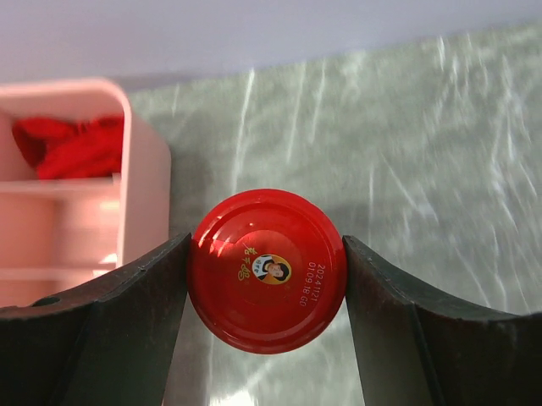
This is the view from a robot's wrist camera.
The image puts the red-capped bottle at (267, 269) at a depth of 12.8 centimetres.
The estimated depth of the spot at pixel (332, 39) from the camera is 27.0 centimetres.
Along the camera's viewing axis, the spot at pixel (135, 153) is 21.1 centimetres out.
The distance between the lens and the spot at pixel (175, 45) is 25.9 centimetres.
